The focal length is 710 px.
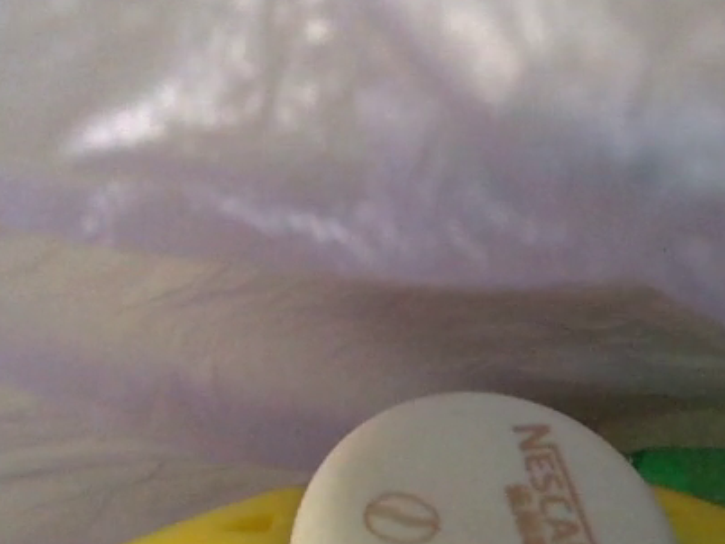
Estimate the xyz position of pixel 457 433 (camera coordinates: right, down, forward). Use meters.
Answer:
(0.009, 0.015, 0.066)

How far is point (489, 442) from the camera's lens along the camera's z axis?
0.214ft

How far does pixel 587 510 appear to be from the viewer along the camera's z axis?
0.06 m

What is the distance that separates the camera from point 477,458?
0.06m

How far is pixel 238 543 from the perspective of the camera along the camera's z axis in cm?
7.4

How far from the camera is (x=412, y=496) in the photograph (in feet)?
0.20

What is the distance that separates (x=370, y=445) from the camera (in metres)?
0.07

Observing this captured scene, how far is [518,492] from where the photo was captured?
6.0 centimetres

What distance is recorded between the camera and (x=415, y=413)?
2.72 inches

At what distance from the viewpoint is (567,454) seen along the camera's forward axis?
0.06 meters

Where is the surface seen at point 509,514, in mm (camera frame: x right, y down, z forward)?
(12, 20, 58)

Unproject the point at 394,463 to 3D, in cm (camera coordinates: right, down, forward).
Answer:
(0.3, 1.7, 6.3)
